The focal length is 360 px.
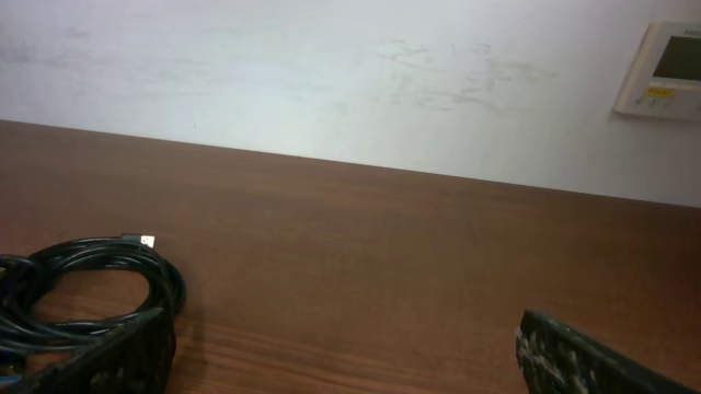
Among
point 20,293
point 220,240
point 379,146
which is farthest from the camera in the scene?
point 379,146

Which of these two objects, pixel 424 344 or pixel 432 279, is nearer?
pixel 424 344

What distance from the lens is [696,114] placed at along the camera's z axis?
52.7cm

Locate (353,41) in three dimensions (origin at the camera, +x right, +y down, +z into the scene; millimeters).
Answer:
(9, -239, 548)

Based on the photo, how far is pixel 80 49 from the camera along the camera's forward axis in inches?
24.01

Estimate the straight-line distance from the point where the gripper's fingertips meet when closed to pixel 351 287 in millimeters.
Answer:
271

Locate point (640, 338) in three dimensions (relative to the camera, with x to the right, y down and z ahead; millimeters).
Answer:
(275, 134, 330)

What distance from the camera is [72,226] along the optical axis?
0.411 m

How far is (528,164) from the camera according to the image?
1.979 feet

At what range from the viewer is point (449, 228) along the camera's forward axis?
47.5 cm

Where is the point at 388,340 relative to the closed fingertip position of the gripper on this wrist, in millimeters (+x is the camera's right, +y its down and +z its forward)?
(36, 90, 211)

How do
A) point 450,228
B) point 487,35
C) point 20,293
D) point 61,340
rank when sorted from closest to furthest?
1. point 61,340
2. point 20,293
3. point 450,228
4. point 487,35

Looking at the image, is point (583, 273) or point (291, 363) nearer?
point (291, 363)

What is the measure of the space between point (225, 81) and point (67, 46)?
0.285 m

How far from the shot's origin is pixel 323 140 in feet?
2.066

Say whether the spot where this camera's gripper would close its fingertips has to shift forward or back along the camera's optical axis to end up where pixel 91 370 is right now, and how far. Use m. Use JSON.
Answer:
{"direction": "back", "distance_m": 0.030}

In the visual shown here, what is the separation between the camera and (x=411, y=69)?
0.557 m

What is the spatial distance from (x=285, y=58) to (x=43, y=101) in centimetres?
48.5

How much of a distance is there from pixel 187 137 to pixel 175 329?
17.82 inches

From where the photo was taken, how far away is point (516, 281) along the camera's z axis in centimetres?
38.7

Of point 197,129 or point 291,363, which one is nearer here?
point 291,363

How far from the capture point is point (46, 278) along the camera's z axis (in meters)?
0.320

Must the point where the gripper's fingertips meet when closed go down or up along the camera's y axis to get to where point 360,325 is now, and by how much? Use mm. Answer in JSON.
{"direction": "down", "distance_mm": 81}

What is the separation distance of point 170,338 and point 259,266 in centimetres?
29.0

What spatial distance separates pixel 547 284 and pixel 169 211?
1.509 feet

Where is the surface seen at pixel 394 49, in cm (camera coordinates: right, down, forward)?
(7.3, -22.5, 54.7)

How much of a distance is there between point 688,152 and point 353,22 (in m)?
0.569
